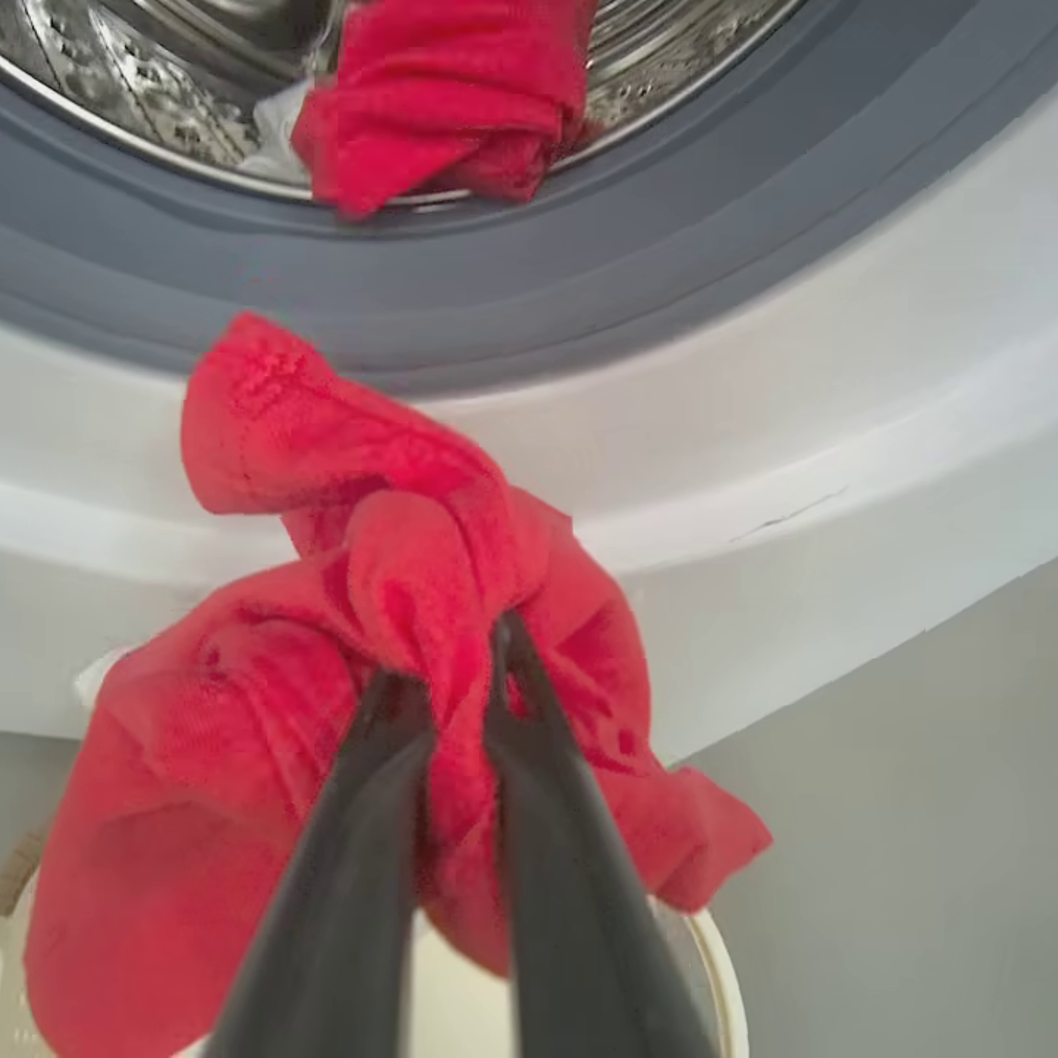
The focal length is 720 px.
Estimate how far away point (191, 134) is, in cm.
21.3
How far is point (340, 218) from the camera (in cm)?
22.4
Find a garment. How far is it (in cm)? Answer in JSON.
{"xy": [451, 105], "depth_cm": 19.6}
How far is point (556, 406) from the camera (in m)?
0.215
